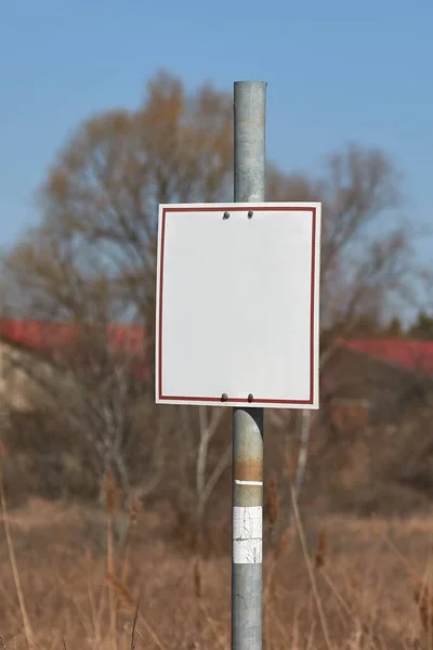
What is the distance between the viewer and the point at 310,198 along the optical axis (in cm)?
5753

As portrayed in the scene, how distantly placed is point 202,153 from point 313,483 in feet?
30.5

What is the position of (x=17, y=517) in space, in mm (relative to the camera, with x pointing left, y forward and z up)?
(4411, 51500, -4267)

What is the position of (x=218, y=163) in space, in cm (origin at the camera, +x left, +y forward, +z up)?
(-4, 6153, 429)

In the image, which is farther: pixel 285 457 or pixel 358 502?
pixel 358 502

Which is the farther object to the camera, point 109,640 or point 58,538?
point 58,538

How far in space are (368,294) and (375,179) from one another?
142 inches

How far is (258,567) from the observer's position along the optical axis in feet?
18.4

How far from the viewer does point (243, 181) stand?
5.68 m

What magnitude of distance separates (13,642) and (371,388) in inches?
2388

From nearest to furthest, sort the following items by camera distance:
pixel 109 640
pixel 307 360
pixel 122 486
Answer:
pixel 307 360 → pixel 109 640 → pixel 122 486

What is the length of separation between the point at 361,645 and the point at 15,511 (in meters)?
45.2

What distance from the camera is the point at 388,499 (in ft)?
210

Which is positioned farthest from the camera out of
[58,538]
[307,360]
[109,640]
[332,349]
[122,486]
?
[332,349]

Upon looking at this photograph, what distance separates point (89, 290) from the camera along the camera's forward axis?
2101 inches

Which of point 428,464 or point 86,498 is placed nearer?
point 86,498

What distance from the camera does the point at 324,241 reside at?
59812 millimetres

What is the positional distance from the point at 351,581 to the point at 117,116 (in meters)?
51.5

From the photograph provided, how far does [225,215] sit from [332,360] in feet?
179

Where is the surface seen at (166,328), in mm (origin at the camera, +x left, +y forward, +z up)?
(127, 5852, -10)

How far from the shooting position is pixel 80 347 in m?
51.9

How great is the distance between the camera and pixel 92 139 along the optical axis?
62000 mm

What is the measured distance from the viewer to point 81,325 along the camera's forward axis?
52.2m
